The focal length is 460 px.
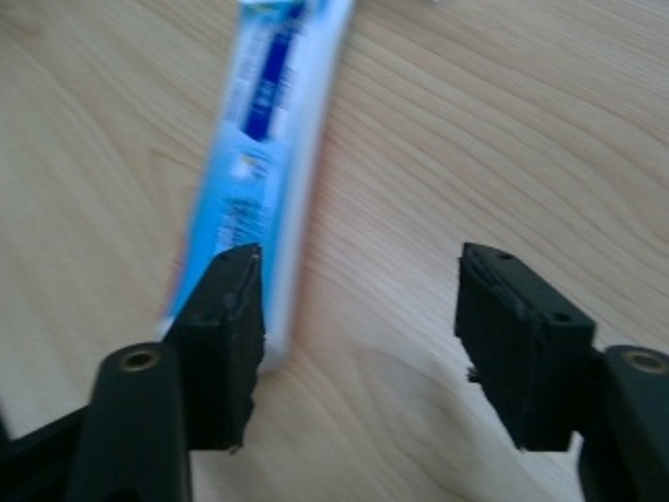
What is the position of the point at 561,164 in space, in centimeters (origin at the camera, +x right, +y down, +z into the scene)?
(8.3, -3.2, 16.9)

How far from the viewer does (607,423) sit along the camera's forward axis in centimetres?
6.5

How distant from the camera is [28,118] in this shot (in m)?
0.227

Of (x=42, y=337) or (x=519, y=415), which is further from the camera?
(x=42, y=337)

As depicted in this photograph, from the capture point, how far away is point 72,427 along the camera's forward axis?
0.201 ft

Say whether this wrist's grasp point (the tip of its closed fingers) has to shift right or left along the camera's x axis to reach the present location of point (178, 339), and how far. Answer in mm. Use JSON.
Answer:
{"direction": "left", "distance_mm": 30}

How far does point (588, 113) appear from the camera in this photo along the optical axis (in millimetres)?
177

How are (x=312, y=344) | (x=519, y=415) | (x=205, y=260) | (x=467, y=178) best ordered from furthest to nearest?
1. (x=467, y=178)
2. (x=312, y=344)
3. (x=205, y=260)
4. (x=519, y=415)

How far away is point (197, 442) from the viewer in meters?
0.073

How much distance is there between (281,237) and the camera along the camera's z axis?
13.8cm

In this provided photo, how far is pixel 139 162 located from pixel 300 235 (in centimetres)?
9.8

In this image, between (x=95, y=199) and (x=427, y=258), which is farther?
(x=95, y=199)

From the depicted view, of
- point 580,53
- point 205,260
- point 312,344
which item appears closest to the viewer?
point 205,260

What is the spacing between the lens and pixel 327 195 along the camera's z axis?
0.177m

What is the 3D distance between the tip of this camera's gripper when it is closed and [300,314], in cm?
4.9

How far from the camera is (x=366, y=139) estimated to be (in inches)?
7.38

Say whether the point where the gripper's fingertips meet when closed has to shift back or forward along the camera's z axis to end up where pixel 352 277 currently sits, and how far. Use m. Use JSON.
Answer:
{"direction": "forward", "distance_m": 0.047}

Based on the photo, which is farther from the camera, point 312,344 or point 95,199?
point 95,199

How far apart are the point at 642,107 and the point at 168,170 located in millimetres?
192

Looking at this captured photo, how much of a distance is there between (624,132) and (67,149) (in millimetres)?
238

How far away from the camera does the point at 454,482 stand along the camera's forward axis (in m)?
0.127

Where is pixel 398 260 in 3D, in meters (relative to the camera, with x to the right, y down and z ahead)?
(0.022, 0.003, 0.160)

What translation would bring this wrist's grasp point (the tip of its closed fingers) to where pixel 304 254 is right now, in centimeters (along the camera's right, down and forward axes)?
(-1.7, -0.5, 5.4)

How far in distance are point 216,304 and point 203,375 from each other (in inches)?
0.46

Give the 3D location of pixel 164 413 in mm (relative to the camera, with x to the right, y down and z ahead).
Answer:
(-21, 20, 56)

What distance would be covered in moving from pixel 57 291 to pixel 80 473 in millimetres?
151

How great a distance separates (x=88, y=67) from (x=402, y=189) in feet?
0.612
